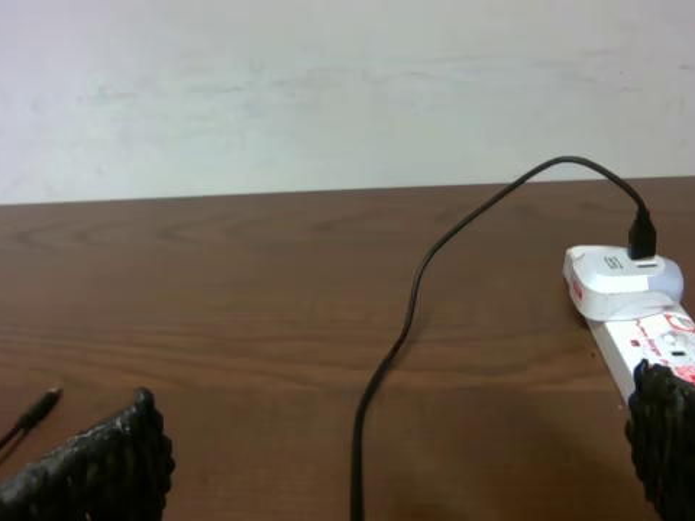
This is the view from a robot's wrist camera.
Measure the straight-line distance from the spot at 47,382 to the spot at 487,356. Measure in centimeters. About 33.3 cm.
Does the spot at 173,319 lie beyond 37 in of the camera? No
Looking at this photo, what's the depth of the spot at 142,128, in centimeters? The depth is 63.1 cm.
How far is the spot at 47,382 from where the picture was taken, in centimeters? Looks like 37.5 cm.
